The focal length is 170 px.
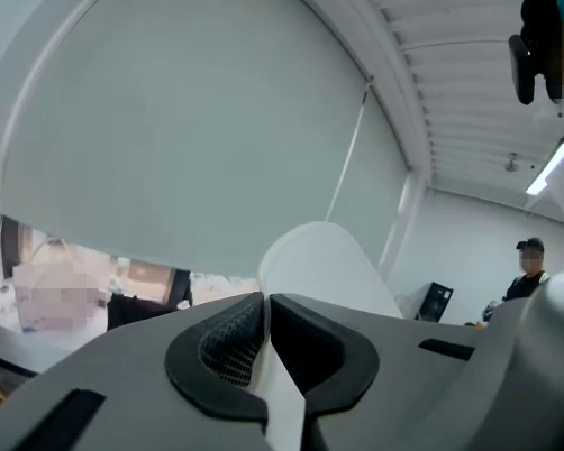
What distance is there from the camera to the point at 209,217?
2.280ft

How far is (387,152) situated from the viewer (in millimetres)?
1605

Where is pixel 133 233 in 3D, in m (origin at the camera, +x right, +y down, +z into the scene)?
(-0.569, 0.043, 0.511)

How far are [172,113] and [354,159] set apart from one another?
4.090ft

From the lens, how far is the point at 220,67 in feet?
1.669

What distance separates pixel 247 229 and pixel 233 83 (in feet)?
2.257

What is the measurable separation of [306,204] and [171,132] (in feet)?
2.666

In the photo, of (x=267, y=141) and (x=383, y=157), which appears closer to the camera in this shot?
(x=267, y=141)

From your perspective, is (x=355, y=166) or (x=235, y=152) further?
(x=355, y=166)

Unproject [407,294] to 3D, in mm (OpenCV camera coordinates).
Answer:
(2070, 1149, 2437)

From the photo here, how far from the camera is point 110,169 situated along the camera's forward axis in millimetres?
400

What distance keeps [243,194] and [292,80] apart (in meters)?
0.681

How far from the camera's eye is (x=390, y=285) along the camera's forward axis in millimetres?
2372

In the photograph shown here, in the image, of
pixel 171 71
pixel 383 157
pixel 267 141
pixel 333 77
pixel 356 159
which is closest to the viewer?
pixel 171 71

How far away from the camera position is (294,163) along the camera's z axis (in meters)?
0.901

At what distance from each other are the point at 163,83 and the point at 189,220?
559 millimetres

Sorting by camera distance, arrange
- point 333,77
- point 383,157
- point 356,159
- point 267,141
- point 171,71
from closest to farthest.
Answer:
point 171,71 → point 267,141 → point 333,77 → point 356,159 → point 383,157

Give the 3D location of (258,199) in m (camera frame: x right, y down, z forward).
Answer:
(-0.113, -0.131, 0.826)

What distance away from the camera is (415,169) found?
2.178 meters

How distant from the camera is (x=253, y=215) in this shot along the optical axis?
0.834 metres

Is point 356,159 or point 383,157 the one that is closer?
point 356,159

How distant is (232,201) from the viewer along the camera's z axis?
29.12 inches

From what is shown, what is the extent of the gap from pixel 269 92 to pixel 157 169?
2.045 ft
